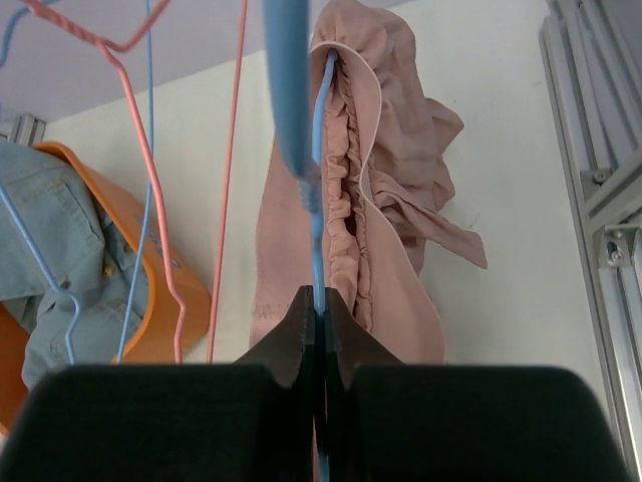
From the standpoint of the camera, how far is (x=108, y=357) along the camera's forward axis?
20.63 inches

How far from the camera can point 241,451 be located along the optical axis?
0.031m

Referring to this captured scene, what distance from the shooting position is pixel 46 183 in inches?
21.94

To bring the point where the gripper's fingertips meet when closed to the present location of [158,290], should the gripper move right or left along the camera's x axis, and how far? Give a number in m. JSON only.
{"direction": "left", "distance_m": 0.194}

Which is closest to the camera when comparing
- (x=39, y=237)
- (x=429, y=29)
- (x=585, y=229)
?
(x=585, y=229)

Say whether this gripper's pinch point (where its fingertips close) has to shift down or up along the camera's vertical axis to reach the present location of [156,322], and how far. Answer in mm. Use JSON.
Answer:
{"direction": "down", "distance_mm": 72}

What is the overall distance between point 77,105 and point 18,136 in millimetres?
142

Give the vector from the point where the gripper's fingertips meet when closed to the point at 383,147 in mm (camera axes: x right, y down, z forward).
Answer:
(37, -78, 85)

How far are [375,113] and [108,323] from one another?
1.598 ft

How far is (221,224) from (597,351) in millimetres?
545

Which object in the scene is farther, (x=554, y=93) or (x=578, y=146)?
(x=554, y=93)

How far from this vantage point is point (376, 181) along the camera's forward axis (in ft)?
0.743

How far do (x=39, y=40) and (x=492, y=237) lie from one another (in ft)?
2.576

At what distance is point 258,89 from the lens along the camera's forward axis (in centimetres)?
70.5

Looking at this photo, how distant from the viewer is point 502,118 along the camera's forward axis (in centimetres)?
56.1

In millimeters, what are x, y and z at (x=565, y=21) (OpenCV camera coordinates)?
(331, -308, 535)

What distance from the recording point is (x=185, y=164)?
2.327 ft

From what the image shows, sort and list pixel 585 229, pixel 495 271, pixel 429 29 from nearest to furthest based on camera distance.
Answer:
1. pixel 585 229
2. pixel 495 271
3. pixel 429 29

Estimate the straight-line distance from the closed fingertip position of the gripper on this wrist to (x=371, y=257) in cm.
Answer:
6.3

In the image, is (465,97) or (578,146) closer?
(578,146)

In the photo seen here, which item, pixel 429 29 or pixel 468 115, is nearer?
pixel 468 115

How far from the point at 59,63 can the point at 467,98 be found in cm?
71.2

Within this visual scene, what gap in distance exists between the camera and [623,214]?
0.388m

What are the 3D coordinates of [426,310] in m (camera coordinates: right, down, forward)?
(0.051, 0.033, 0.195)

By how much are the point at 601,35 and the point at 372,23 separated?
517 mm

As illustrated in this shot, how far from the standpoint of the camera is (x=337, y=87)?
0.217m

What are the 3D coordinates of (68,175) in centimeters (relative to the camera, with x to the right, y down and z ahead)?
(-38.0, -10.4, 57.6)
